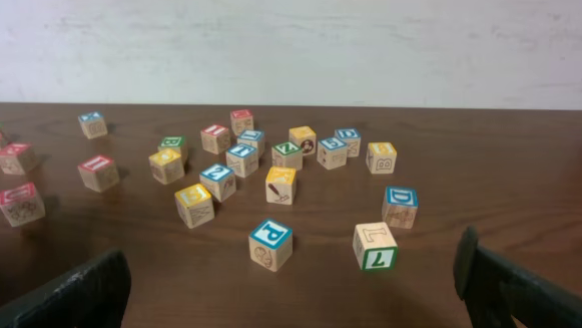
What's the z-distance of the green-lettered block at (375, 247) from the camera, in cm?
roughly 28 centimetres
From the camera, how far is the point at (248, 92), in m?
roughly 0.62 metres
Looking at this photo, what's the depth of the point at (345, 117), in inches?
roughly 23 inches
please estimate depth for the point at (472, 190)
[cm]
roughly 41 centimetres
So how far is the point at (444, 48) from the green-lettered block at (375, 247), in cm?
roughly 44 centimetres
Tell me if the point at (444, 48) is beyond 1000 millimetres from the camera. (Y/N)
N
